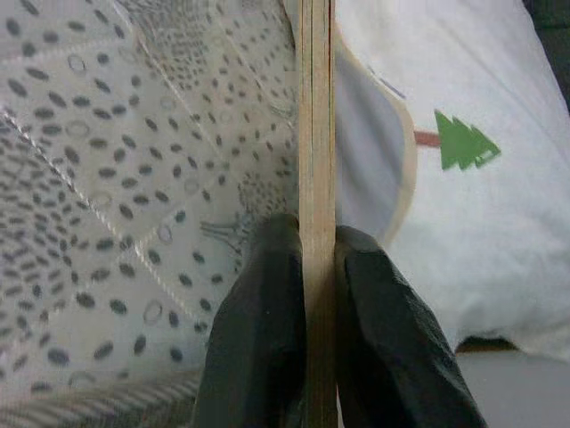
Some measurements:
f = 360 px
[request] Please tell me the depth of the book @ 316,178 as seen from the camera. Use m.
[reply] 0.091m
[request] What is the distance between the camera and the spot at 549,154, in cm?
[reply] 26.6cm
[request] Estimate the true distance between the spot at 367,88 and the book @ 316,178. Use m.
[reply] 0.200m
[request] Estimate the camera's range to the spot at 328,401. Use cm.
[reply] 7.8cm
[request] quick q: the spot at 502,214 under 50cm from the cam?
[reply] yes
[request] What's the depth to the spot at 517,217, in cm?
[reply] 25.1cm
